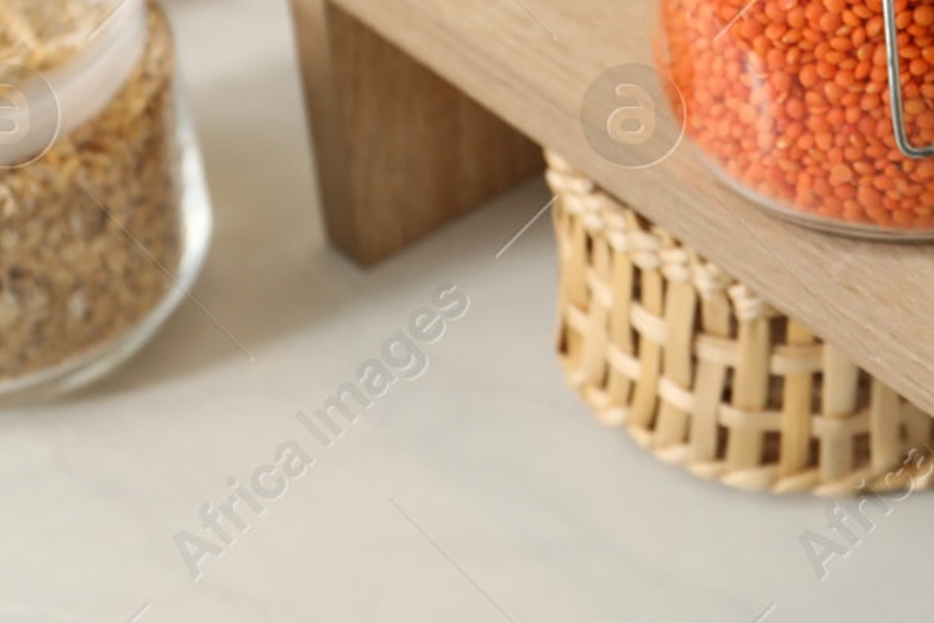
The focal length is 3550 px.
- Estimate the distance from the camera to the wicker basket near (722, 367). (in centimeters) Digits only.
= 80.5
